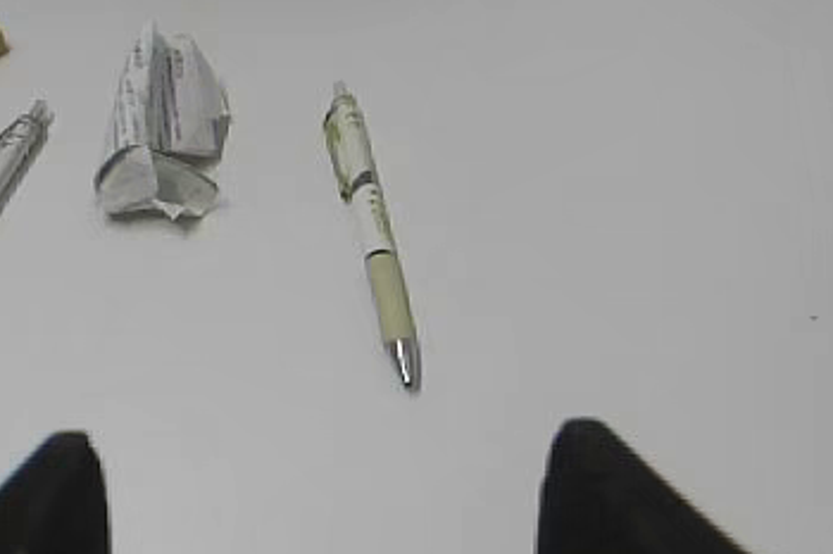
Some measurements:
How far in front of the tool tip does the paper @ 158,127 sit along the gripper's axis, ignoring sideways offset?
0.322 meters from the fingertips.
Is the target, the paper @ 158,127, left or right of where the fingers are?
The paper @ 158,127? left.
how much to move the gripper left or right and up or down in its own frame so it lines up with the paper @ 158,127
Shift 0.057 meters to the left and 0.058 meters down.
